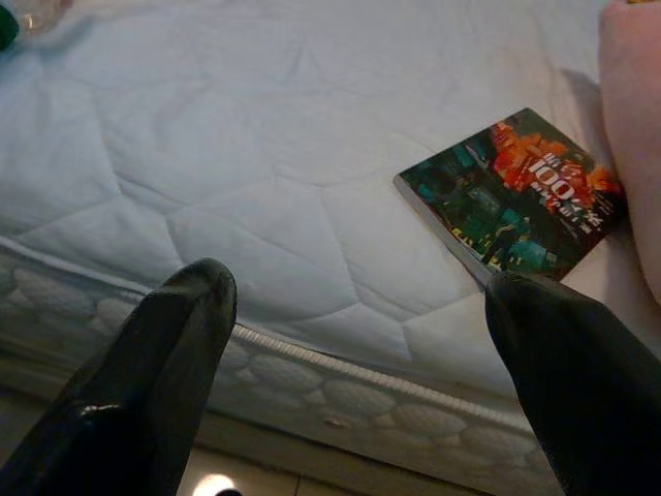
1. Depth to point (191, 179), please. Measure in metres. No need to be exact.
roughly 0.30 m
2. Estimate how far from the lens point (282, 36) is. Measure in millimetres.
roughly 397 mm
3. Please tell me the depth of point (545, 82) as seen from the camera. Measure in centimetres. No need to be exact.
roughly 46 cm
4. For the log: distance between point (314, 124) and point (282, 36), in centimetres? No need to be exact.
roughly 12 cm
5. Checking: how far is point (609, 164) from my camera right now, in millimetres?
roughly 387 mm
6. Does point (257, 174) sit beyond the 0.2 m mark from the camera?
yes
